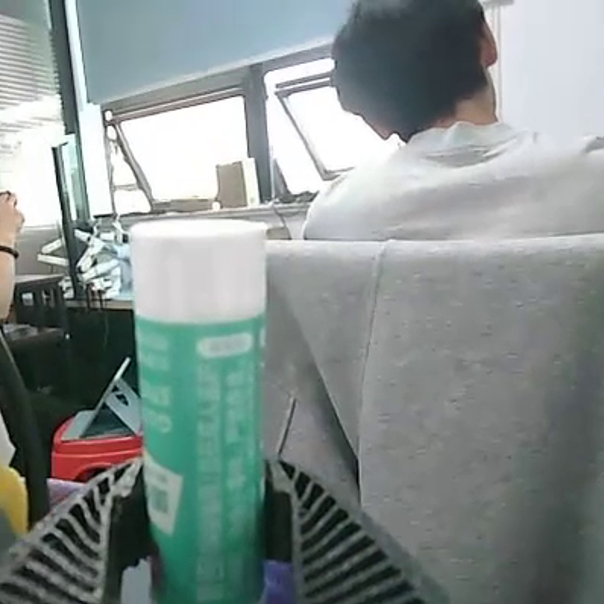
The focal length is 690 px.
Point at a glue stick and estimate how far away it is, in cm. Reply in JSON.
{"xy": [198, 269], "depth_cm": 10.1}
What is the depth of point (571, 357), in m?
0.468
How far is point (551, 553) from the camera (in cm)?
50.4
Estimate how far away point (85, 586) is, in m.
0.094
